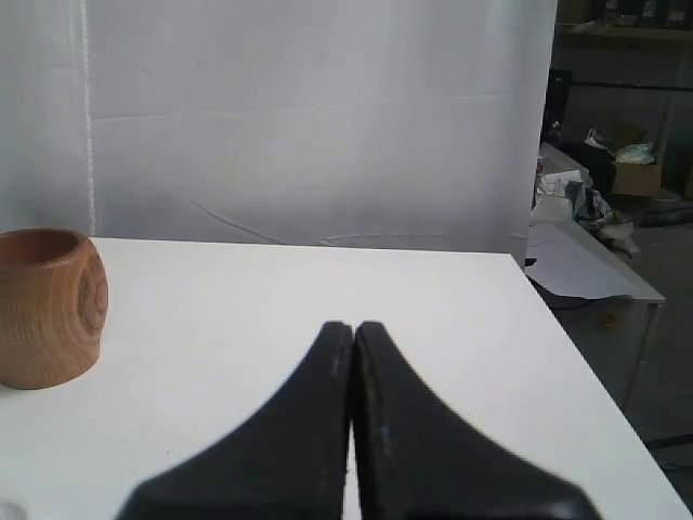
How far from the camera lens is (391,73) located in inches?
29.49

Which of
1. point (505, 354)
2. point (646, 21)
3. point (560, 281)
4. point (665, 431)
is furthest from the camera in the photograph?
point (646, 21)

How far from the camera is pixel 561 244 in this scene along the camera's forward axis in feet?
3.487

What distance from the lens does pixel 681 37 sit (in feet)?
10.157

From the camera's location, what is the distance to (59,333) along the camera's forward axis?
0.424 m

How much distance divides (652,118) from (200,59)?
3346 millimetres

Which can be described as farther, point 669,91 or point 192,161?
point 669,91

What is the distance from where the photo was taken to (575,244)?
1075mm

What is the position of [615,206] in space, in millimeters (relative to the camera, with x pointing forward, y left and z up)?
(2975, -1494, 180)

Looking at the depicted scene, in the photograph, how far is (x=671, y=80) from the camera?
3.239 meters

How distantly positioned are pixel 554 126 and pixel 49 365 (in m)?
3.545

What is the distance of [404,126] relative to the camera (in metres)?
0.774

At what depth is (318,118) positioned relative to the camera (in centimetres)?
77.3

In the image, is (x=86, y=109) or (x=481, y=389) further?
(x=86, y=109)

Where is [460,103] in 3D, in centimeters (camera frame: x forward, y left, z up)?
(76.1, -16.4, 19.2)

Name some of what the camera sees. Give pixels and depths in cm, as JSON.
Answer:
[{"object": "grey curtain", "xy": [315, 120], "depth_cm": 77.4}, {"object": "mortar", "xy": [49, 307], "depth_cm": 41.2}]

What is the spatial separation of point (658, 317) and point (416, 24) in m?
0.674

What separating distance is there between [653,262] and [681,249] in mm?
307
